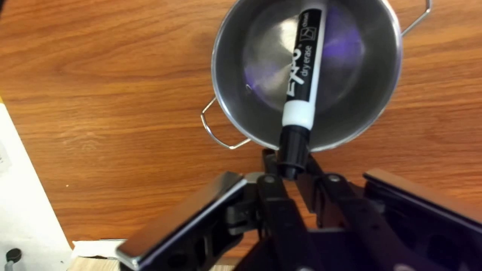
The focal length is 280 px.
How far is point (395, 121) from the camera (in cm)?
21.8
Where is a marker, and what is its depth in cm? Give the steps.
Pixel: (305, 64)
Endpoints: (287, 88), (317, 92)
Apparent size = √((317 − 287)² + (92 − 88)²) = 30 px
True size ≈ 1.7 cm
Depth = focal length × true size ÷ apparent size = 280 × 1.7 ÷ 30 = 15.9 cm
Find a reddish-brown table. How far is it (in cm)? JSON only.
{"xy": [113, 93], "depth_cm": 25.2}
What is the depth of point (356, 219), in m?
0.090
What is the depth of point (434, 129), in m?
0.216
